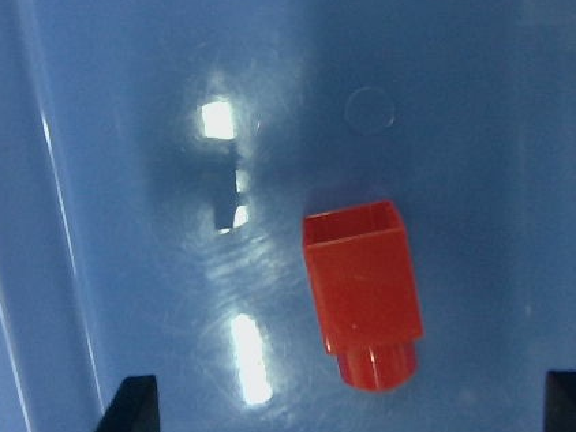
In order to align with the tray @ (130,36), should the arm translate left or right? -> left
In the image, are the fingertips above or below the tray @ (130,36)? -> below
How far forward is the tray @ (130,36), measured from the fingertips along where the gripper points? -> 4.8cm
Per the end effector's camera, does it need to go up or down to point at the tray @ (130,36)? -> up
